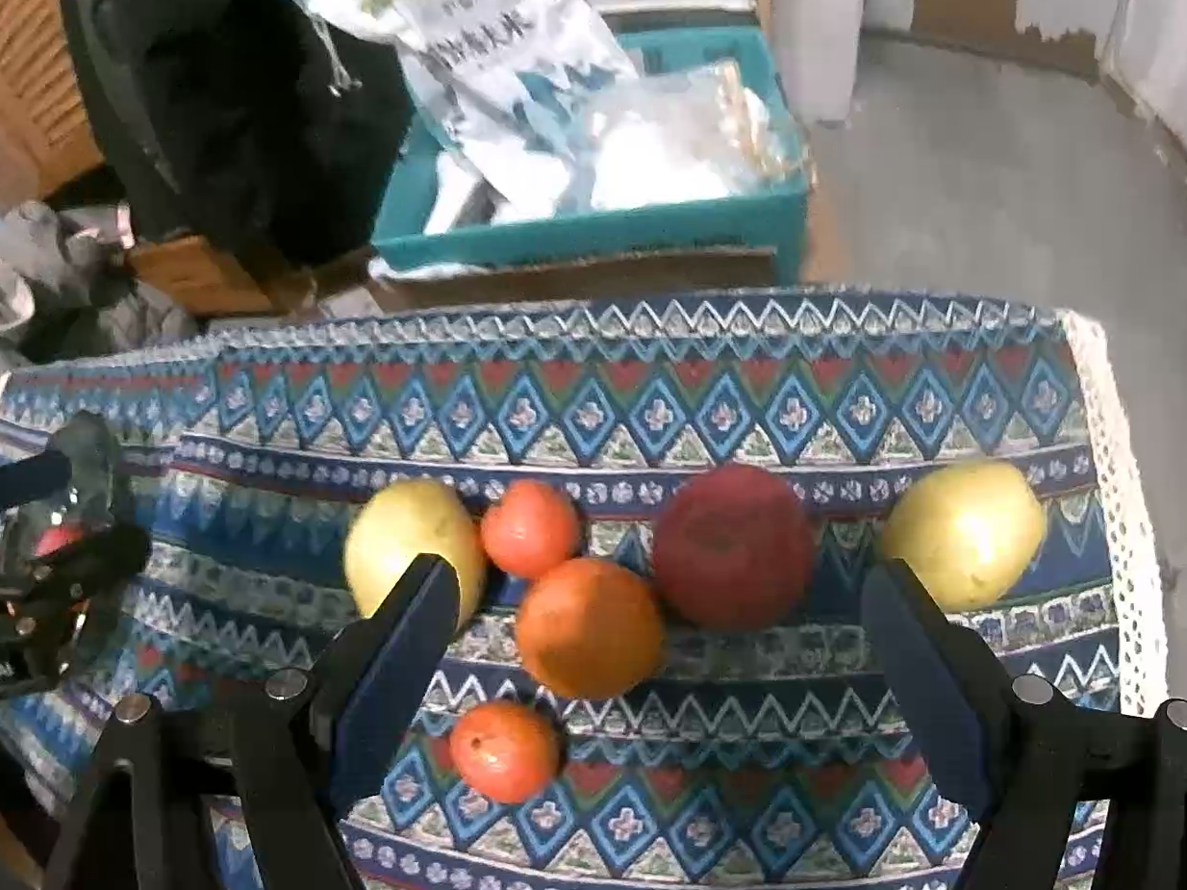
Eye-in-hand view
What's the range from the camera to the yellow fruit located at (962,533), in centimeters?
about 21.2 centimeters
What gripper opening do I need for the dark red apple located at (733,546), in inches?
about 2.7 inches
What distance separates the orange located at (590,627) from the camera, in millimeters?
about 224 millimeters
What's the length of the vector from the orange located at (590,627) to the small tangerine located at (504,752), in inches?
about 2.6 inches
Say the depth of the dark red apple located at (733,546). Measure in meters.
about 0.227 meters
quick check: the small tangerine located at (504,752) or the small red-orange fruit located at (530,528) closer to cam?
the small tangerine
